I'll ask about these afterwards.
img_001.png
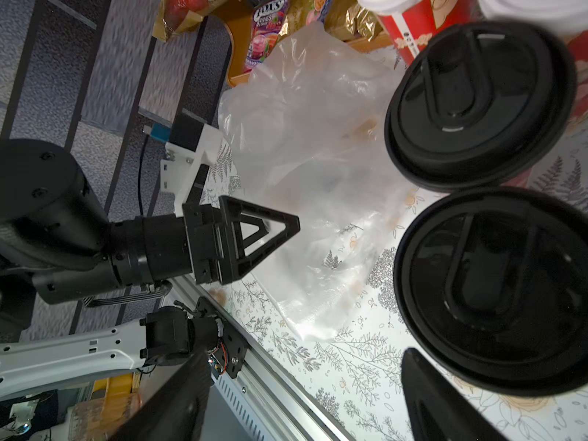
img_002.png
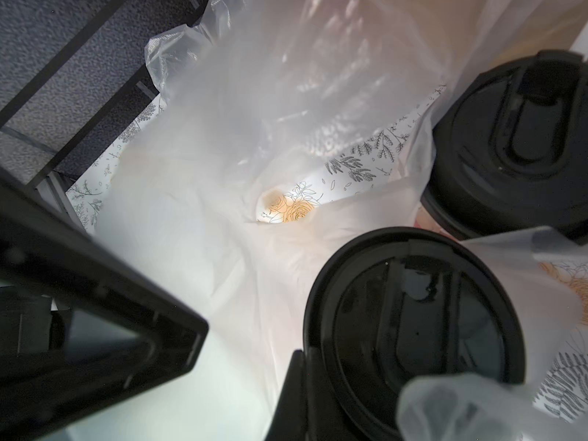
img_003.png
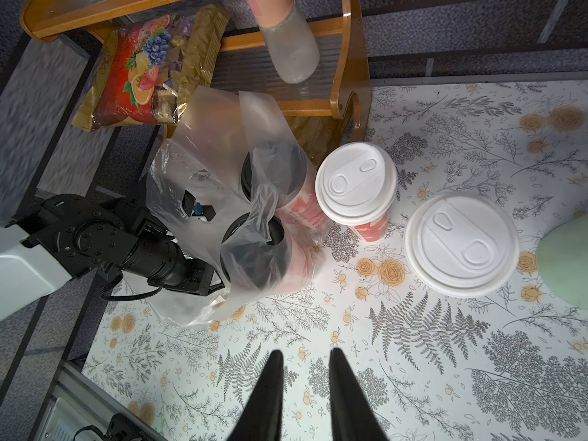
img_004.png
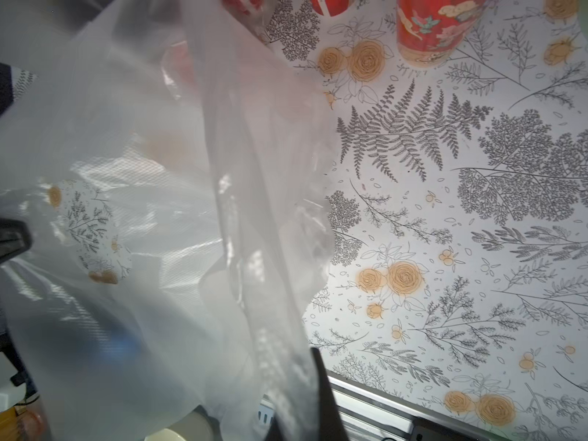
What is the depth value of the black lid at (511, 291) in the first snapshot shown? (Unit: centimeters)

10

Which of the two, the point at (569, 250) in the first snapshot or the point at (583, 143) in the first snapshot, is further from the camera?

point at (583, 143) in the first snapshot

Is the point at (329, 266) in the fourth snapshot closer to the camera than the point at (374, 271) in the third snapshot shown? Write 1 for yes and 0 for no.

1

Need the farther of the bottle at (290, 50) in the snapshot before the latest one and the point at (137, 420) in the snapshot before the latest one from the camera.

point at (137, 420) in the snapshot before the latest one

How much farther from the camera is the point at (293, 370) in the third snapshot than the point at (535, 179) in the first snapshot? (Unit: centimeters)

17

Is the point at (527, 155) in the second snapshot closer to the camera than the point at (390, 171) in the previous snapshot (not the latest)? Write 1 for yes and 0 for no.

1

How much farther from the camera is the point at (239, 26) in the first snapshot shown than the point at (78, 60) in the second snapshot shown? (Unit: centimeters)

23

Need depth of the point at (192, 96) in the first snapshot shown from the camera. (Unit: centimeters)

69

